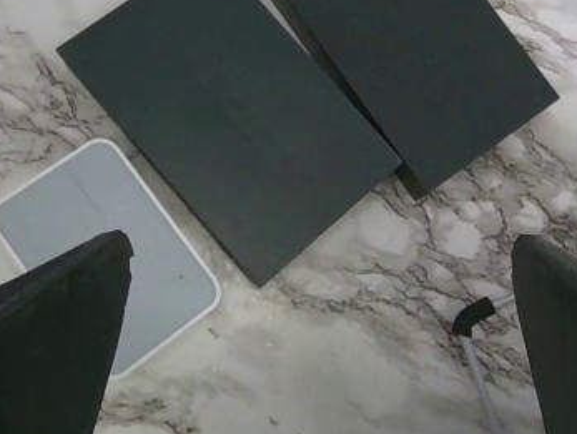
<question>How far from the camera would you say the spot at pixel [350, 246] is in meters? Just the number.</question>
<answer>0.355</answer>
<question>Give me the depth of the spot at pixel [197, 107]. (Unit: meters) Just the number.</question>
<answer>0.336</answer>
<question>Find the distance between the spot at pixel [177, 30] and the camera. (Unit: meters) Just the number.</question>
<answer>0.339</answer>
